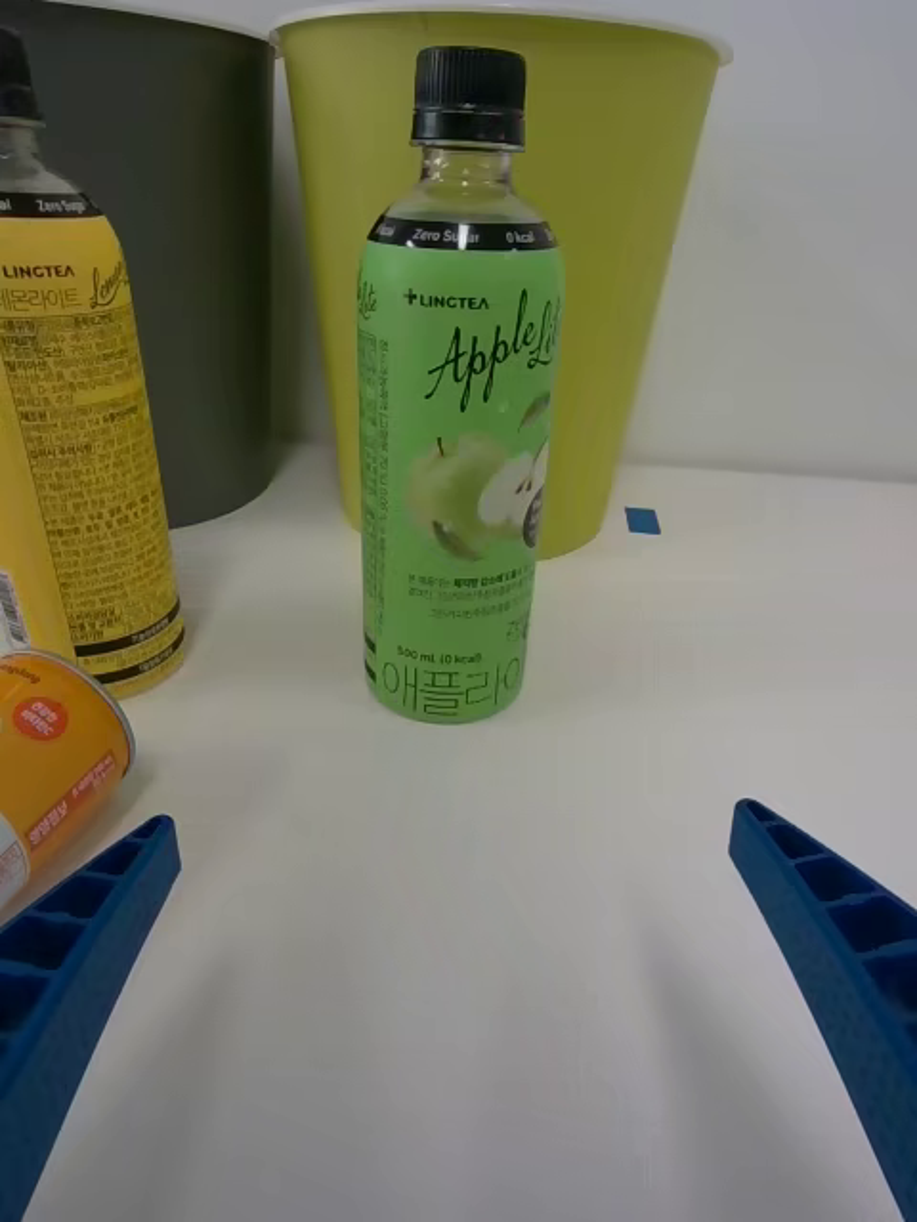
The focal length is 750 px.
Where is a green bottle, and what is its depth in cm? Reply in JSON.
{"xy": [459, 308], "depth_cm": 20.3}
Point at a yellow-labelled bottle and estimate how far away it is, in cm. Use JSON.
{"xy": [85, 531], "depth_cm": 24.7}
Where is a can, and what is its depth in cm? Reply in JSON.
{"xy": [62, 745], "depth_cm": 20.1}
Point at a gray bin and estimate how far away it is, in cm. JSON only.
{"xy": [180, 142], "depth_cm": 31.7}
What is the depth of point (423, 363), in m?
0.212
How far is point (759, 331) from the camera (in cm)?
48.5
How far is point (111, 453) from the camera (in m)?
0.242
